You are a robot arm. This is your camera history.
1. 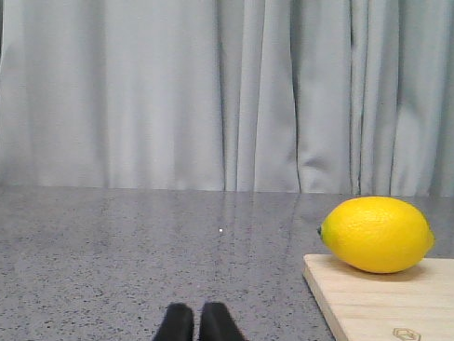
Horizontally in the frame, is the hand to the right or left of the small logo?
Left.
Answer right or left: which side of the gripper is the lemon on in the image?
Right.
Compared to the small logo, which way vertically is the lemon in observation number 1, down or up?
Up.
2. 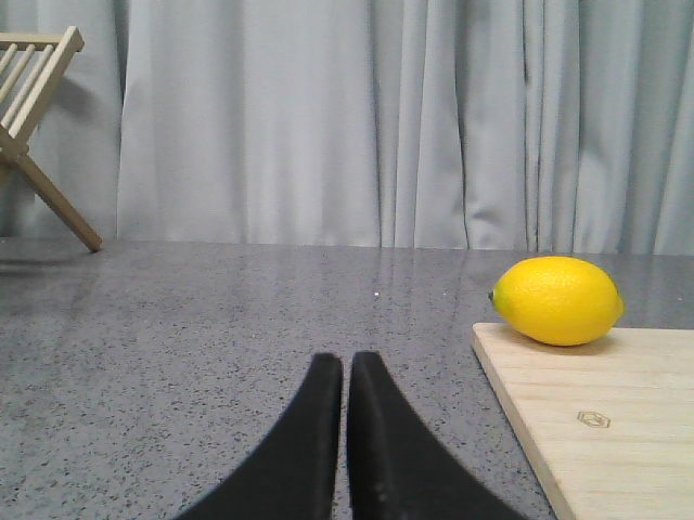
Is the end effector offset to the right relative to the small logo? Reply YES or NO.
NO.
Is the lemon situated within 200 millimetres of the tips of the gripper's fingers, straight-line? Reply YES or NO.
NO.
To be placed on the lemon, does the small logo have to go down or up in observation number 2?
Up.
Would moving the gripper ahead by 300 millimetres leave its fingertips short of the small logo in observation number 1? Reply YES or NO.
NO.
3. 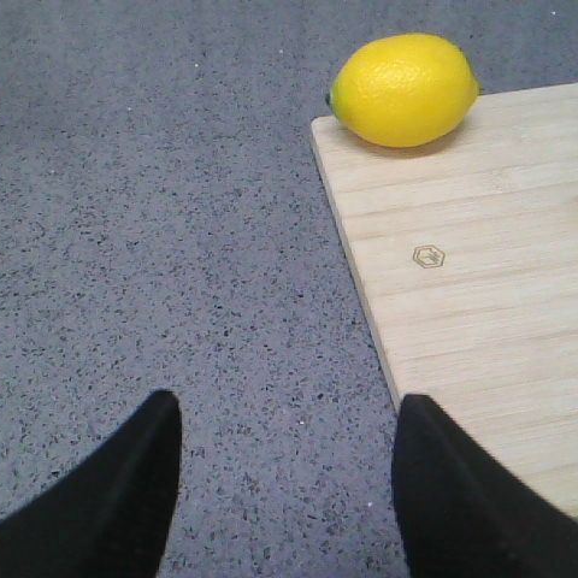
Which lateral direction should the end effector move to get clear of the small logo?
Left.
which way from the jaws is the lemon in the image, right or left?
Right.
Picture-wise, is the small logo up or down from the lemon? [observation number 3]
Down.
